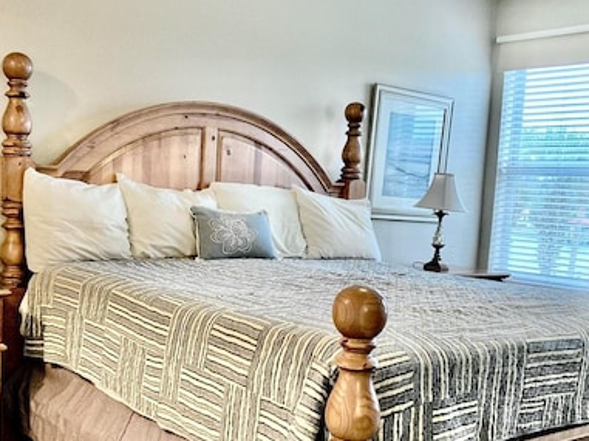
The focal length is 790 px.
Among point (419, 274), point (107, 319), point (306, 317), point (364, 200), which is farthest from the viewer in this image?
point (364, 200)

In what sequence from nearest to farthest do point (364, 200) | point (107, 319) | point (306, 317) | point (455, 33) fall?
point (306, 317) → point (107, 319) → point (364, 200) → point (455, 33)

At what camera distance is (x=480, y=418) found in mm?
1999

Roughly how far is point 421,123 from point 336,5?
0.96 metres

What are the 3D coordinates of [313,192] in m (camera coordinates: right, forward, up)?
(0.10, 4.32, 0.15)

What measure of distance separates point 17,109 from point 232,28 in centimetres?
131

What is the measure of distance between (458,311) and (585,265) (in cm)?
287

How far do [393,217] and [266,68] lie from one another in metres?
1.31

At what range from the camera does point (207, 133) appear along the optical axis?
158 inches

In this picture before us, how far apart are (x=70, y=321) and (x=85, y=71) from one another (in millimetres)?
1333

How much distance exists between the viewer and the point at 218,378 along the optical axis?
207cm

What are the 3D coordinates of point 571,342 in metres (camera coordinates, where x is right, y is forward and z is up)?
(0.79, 2.26, -0.35)

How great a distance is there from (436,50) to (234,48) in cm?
158

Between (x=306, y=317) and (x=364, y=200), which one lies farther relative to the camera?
(x=364, y=200)

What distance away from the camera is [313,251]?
13.0ft

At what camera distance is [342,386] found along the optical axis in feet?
5.45

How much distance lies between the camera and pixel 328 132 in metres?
4.67

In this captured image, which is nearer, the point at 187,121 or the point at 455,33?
the point at 187,121

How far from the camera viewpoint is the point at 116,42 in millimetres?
3784

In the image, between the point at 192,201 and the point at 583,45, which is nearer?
the point at 192,201

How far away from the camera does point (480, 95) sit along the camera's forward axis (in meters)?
5.51

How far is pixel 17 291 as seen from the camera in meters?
3.30

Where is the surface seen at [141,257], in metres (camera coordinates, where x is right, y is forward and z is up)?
(-0.66, 3.39, -0.16)
